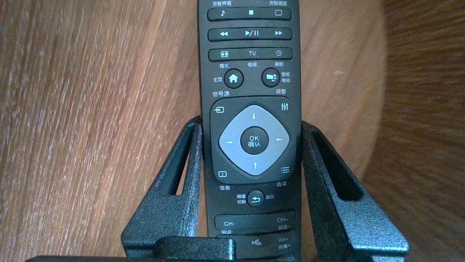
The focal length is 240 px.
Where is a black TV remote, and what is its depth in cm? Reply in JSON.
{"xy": [249, 34], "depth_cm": 10.2}
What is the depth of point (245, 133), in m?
0.10
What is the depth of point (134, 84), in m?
0.14
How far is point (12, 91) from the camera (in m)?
0.14
